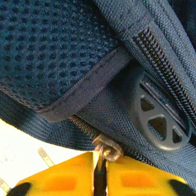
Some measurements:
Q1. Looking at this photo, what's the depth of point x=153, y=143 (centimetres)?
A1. I'd say 7.0 centimetres.

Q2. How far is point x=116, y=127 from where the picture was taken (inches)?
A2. Its depth is about 2.8 inches.

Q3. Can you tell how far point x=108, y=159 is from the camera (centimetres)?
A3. Around 7.9 centimetres.

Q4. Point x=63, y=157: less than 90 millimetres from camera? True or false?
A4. False

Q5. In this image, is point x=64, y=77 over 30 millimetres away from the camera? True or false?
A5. True

